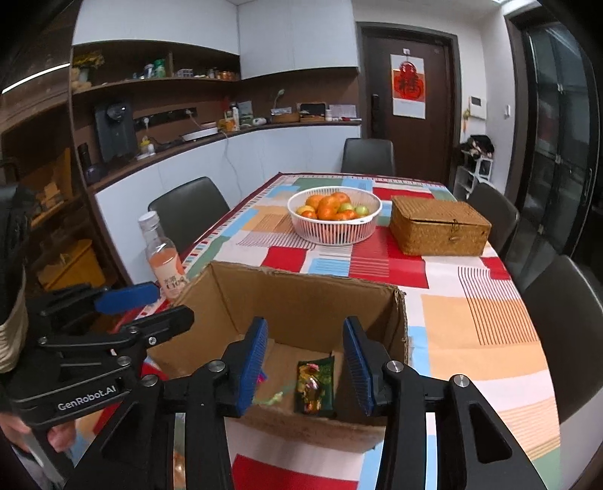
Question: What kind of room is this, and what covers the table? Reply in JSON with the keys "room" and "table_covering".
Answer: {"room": "dining area", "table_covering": "colourful patchwork-patterned tablecloth"}

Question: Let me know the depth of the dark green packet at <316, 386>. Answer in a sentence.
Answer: That's 10.6 in.

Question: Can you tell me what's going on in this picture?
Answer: A black gripper with blue-tipped jaws is held over an open cardboard box with a small packet inside, on a table that also holds a basket of fruit, a bottle and a wicker box.

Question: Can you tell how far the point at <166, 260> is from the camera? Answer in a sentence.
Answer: The camera is 15.0 in from the point at <166, 260>.

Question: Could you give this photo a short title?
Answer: Gripper at the Dining Table

